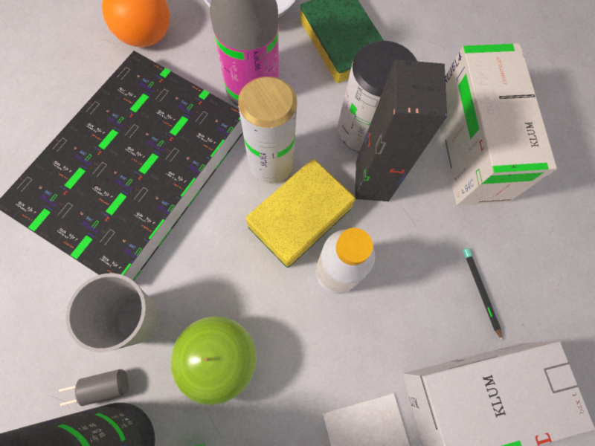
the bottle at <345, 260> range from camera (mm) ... 353
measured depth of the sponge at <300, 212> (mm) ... 448
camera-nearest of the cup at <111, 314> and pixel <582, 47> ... cup at <111, 314>
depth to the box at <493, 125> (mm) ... 421
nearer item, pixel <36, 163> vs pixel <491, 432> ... pixel <491, 432>
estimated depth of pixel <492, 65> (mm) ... 444
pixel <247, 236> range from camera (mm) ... 474
